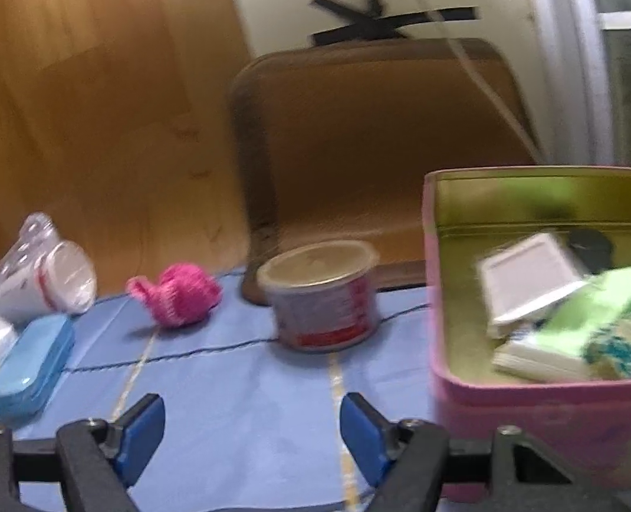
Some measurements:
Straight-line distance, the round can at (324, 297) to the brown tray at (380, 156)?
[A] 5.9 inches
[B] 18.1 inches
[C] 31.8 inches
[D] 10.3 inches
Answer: [D]
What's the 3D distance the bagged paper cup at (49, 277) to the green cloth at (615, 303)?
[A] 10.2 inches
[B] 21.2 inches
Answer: [B]
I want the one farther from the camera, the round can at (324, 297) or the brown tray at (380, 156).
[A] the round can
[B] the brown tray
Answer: [B]
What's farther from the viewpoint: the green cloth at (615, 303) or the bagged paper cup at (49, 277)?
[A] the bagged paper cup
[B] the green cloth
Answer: [A]
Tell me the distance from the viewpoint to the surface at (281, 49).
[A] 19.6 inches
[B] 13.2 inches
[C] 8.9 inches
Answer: [A]
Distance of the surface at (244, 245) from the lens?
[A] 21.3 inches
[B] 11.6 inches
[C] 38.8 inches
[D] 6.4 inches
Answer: [A]
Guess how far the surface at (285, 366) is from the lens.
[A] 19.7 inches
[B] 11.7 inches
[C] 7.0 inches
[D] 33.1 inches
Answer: [B]
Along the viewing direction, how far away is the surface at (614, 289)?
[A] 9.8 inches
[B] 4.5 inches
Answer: [A]
